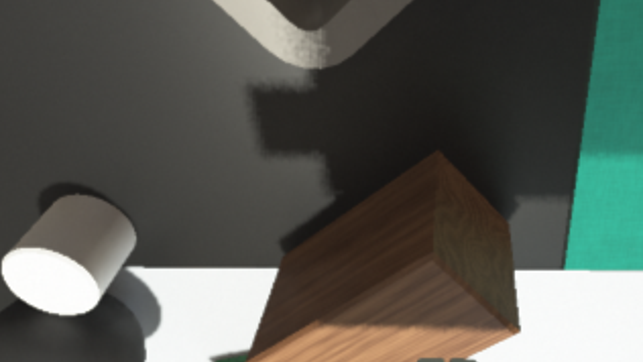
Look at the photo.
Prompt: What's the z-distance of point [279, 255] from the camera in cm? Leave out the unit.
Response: 22.7

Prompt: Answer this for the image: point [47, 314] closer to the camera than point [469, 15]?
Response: no

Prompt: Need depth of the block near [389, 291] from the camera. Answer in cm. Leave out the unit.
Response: 15.4

